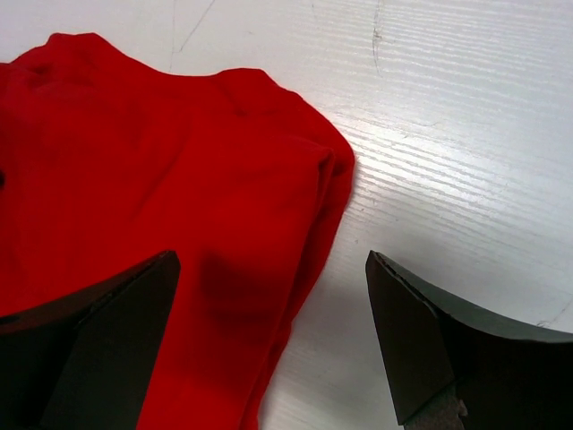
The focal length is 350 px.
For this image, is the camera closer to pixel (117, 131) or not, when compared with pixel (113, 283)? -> No.
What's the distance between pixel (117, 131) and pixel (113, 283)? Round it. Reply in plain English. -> Best guess: 12 cm.
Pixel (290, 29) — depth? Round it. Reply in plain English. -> The camera is 20 cm from pixel (290, 29).
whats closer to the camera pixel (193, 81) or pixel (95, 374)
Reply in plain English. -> Pretty sure it's pixel (95, 374).
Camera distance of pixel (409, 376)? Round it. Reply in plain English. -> Pixel (409, 376) sits about 10 cm away.
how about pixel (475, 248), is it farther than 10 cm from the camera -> Yes.
